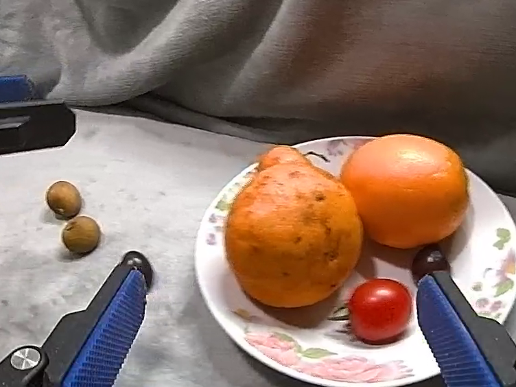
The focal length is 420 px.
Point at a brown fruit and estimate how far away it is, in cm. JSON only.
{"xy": [291, 226], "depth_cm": 18.4}
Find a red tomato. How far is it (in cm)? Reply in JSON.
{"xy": [378, 304], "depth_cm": 18.8}
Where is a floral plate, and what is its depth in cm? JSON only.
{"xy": [309, 344], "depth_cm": 18.9}
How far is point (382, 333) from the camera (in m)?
0.186
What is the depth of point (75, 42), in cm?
40.0
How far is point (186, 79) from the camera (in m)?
0.358
